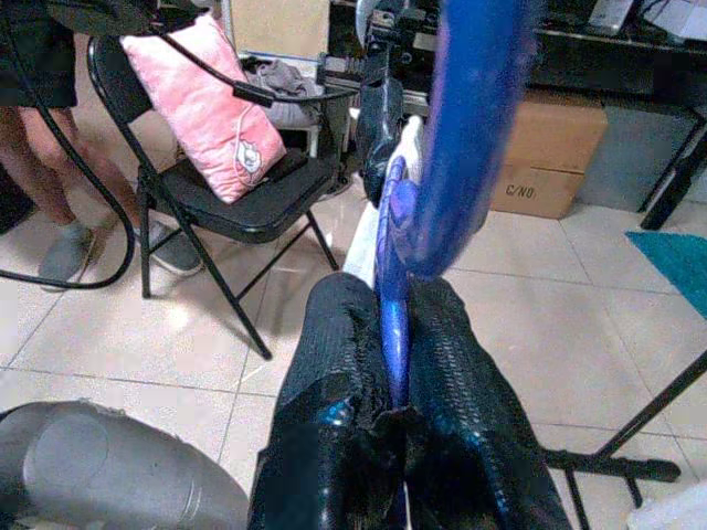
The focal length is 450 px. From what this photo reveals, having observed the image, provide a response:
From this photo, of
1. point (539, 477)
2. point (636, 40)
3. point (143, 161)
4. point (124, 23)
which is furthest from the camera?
point (636, 40)

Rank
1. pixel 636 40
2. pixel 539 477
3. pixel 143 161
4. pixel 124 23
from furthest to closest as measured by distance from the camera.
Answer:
pixel 636 40 → pixel 143 161 → pixel 124 23 → pixel 539 477

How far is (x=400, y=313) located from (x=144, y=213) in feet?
3.50

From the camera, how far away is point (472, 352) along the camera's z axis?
69 mm

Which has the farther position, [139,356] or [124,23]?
[139,356]

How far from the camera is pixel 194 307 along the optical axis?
123.3cm

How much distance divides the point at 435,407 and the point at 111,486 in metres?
0.35

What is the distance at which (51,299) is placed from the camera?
47.50 inches

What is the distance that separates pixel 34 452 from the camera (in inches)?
11.69

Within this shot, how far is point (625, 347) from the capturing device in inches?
48.83

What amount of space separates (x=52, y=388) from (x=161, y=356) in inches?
9.41

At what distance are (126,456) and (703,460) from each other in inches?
48.48

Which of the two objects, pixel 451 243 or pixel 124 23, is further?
pixel 124 23

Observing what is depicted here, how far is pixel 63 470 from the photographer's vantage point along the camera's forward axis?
0.998ft

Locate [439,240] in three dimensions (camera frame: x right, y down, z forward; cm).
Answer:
(1.2, -0.3, 6.0)

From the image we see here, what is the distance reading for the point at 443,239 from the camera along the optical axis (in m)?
0.06

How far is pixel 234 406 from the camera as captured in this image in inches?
40.99

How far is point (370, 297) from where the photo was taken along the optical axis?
80mm

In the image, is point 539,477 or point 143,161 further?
point 143,161

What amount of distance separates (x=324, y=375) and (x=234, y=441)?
1035 millimetres

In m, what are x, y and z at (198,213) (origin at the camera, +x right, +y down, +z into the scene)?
(-0.336, -0.103, 0.975)

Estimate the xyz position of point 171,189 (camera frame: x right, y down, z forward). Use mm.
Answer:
(-413, -164, 1020)
